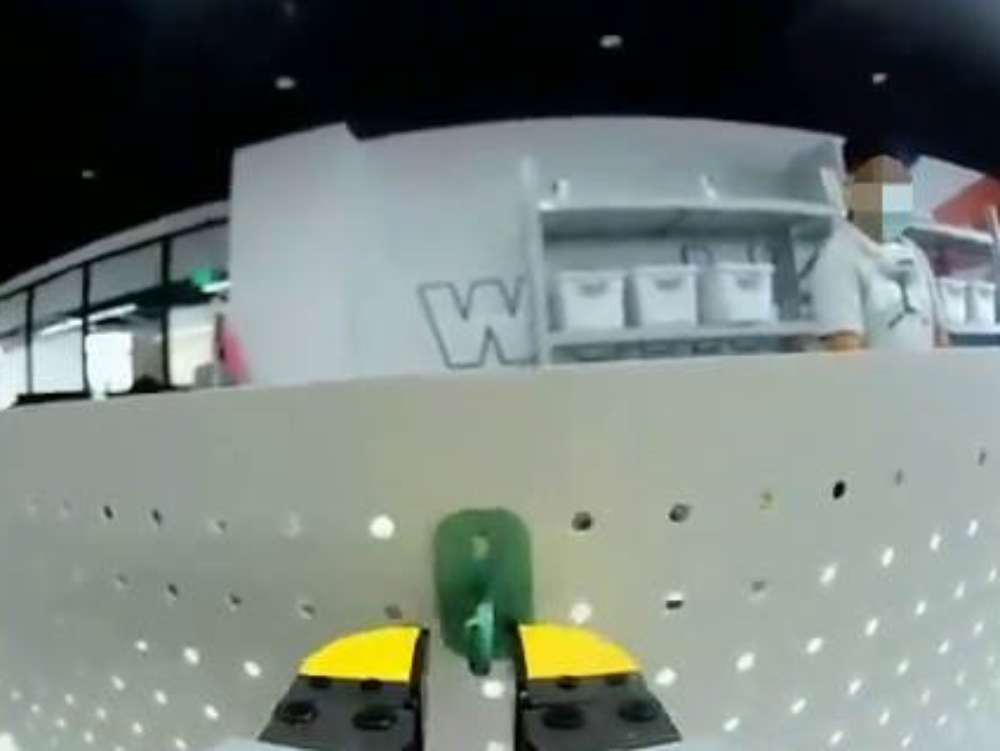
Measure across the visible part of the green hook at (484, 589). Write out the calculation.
True size: about 2.4 cm
Opposite edges: (436, 592), (533, 587)
Size in the image = sqrt((533 - 436)^2 + (592 - 587)^2) = 97 px
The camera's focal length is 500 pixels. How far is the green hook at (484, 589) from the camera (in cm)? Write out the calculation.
Depth = focal length * true size / size in the image = 500 * 2.4 / 97 = 12.4 cm
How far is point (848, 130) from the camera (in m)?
2.221
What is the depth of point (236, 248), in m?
2.587
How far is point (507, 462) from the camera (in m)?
0.122
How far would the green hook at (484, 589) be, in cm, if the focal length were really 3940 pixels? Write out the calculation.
Depth = focal length * true size / size in the image = 3940 * 2.4 / 97 = 97.5 cm
